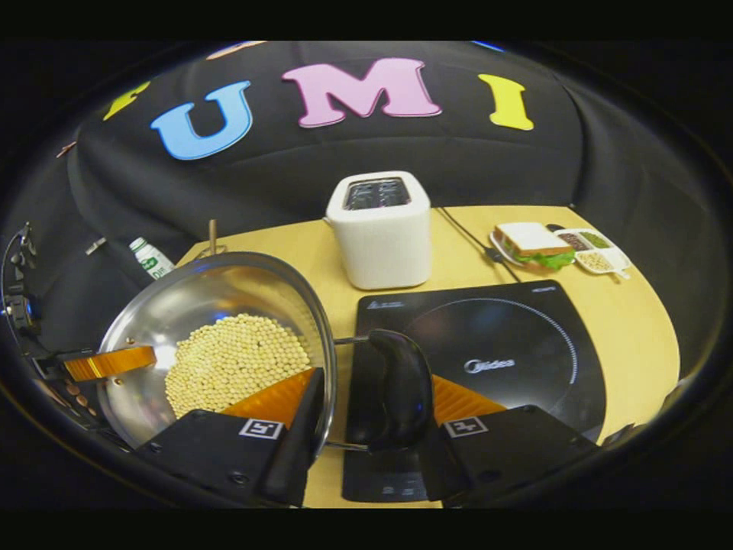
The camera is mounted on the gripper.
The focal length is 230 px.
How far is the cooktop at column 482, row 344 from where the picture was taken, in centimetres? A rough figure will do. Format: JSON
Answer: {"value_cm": 20}
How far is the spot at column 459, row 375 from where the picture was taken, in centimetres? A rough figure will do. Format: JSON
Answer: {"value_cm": 18}
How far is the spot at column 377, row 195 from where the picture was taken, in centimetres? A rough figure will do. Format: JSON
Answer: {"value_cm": 29}
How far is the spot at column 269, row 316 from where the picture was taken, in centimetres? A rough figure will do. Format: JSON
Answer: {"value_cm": 21}
